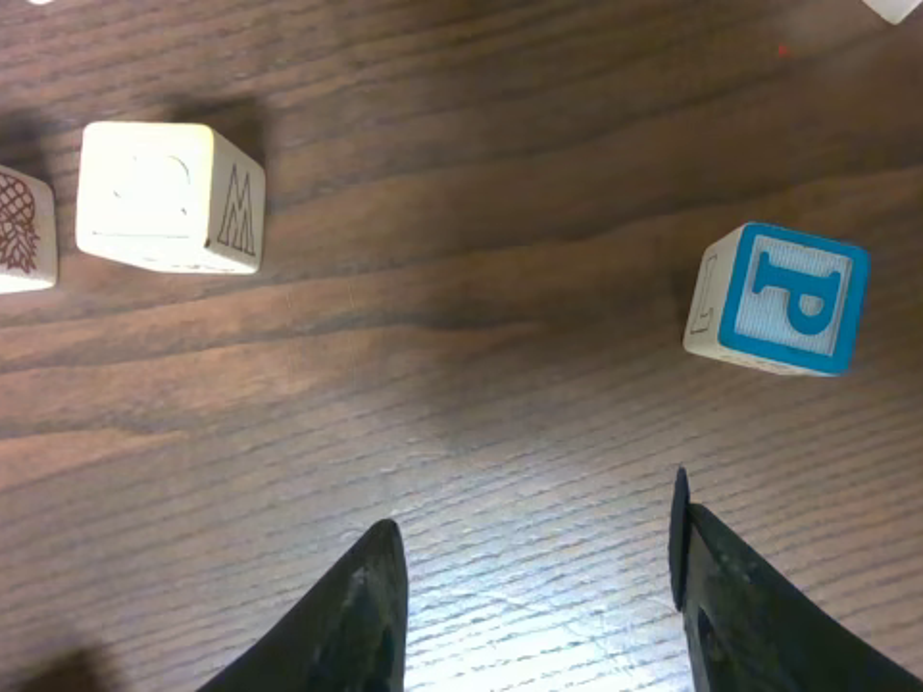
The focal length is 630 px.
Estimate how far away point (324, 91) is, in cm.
17.2
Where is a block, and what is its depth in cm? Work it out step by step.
Pixel: (783, 277)
Edges: (762, 368), (795, 231)
Apparent size = sqrt((795 - 762)^2 + (368 - 231)^2) = 141 px
Real size: about 3.1 cm
Depth = focal length * real size / apparent size = 630 * 3.1 / 141 = 13.9 cm
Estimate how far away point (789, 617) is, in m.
0.06
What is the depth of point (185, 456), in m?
0.17
